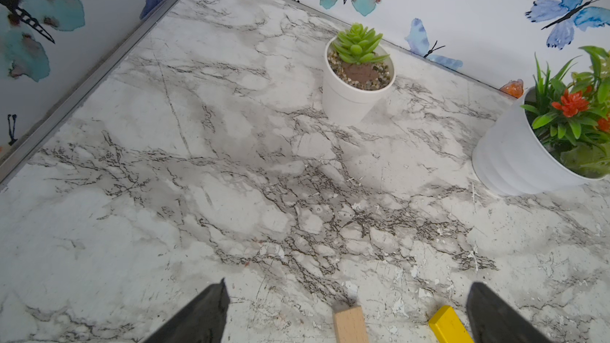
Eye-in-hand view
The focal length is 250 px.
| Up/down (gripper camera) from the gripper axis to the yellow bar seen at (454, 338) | down |
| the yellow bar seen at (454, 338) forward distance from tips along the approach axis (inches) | 4 |
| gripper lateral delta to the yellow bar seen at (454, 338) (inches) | right 5 |
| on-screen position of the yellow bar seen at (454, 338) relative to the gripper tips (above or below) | below |
